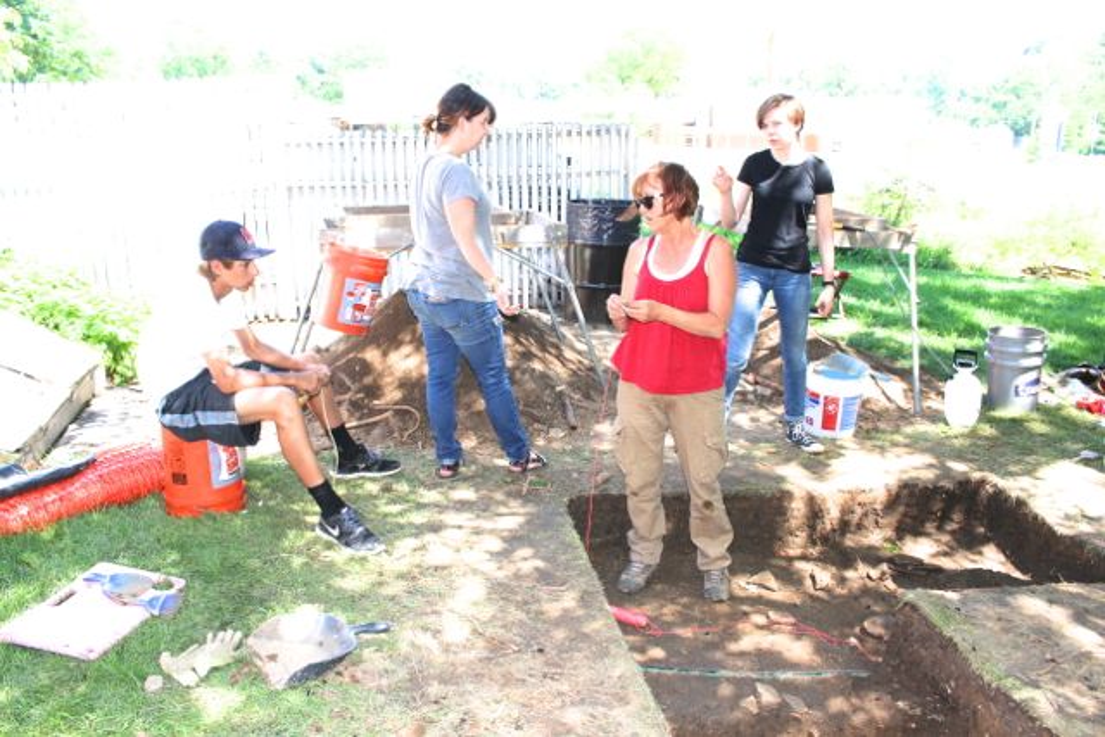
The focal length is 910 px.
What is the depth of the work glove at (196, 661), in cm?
320.5
